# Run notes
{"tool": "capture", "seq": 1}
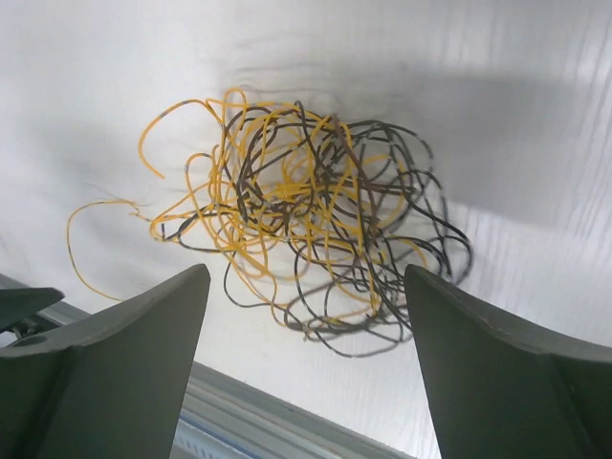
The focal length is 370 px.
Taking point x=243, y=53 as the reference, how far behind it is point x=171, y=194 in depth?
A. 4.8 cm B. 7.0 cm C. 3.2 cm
B
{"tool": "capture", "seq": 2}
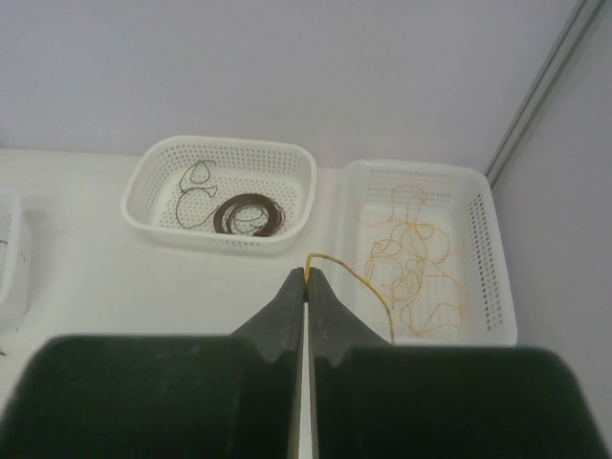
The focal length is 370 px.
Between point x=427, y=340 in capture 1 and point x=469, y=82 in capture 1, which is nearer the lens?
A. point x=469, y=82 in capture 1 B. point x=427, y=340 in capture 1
B
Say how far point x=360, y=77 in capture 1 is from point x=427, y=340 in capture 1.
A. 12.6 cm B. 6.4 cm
A
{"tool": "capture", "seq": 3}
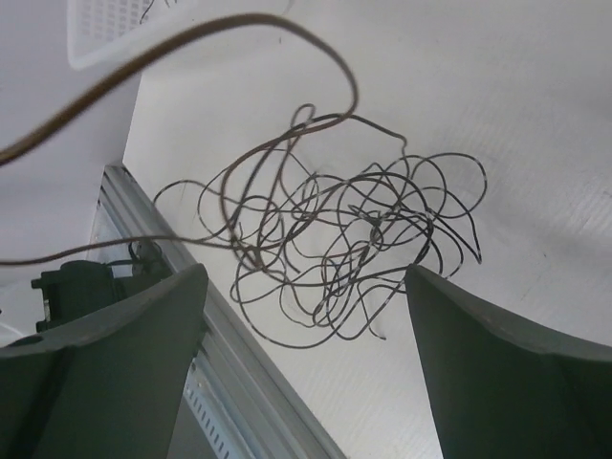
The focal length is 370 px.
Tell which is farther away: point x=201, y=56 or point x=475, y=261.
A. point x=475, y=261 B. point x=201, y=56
B
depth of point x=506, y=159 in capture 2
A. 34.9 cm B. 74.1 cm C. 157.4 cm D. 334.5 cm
B
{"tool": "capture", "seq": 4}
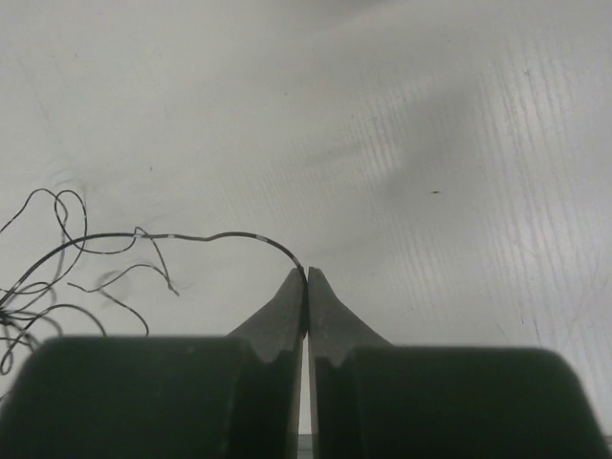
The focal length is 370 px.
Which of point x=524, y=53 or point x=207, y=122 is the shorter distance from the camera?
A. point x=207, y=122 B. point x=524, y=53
B
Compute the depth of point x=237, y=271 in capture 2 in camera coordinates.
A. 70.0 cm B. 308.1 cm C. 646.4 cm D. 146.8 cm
A
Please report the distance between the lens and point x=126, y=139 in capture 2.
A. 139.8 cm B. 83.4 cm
B
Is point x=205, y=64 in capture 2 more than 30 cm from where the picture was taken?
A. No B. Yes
B
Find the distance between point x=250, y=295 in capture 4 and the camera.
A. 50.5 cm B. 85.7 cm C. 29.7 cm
C
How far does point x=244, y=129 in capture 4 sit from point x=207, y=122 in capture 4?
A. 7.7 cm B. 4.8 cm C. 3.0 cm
C
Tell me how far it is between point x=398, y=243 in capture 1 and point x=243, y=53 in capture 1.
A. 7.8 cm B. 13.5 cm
B
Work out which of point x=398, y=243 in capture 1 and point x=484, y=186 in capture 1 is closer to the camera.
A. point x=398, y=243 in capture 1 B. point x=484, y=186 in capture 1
B
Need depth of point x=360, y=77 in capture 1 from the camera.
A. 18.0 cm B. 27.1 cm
A
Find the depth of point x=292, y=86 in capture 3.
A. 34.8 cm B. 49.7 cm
A
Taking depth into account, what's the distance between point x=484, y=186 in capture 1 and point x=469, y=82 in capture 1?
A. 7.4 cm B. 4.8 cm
B
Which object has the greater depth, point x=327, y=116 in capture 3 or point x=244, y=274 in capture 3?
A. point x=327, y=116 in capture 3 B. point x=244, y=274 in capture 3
B
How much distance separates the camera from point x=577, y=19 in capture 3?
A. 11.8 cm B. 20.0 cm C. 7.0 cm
B
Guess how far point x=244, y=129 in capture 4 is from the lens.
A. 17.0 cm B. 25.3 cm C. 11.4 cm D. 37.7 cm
B
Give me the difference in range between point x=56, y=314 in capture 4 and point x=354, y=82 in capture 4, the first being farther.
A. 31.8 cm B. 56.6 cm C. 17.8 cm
C
